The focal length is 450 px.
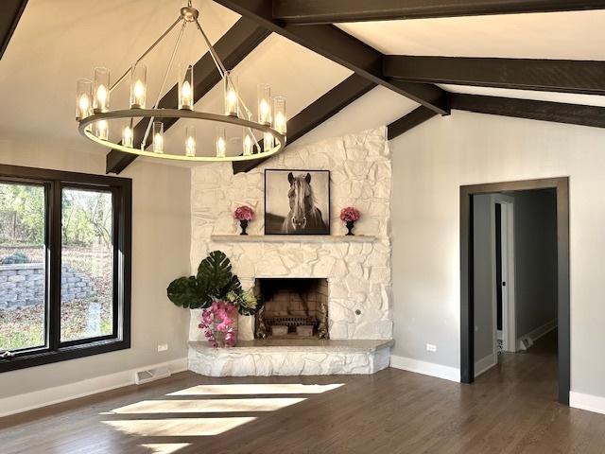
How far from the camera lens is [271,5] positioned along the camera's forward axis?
2719mm

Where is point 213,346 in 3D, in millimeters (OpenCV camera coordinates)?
(-1016, 1360, 5148)

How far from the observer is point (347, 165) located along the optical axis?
5621mm

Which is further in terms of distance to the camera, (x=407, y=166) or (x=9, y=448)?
(x=407, y=166)

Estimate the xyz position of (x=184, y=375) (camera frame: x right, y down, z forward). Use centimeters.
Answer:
(-134, 169, 515)

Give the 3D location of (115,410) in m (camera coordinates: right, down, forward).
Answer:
(-1.70, 1.66, 4.11)

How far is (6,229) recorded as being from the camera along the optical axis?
13.6 feet

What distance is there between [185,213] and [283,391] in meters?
2.38

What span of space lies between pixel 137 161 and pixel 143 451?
3006 mm

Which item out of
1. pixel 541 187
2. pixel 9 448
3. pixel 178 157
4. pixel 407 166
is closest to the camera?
pixel 178 157

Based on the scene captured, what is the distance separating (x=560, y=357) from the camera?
4.20 metres

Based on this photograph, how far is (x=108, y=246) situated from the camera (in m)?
4.90

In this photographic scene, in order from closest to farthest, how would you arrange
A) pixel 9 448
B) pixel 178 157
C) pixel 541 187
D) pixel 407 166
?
pixel 178 157 < pixel 9 448 < pixel 541 187 < pixel 407 166

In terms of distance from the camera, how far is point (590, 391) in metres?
4.02

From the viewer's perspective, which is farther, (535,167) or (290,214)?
(290,214)

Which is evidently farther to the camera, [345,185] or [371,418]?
[345,185]

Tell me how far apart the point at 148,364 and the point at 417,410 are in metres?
2.95

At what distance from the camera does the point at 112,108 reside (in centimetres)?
387

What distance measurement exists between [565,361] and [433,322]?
4.54 feet

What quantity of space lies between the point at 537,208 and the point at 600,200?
325 cm

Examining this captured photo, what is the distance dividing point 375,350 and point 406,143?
2.49 meters

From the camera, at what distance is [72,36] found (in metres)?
2.98

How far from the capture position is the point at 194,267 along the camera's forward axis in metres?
5.52
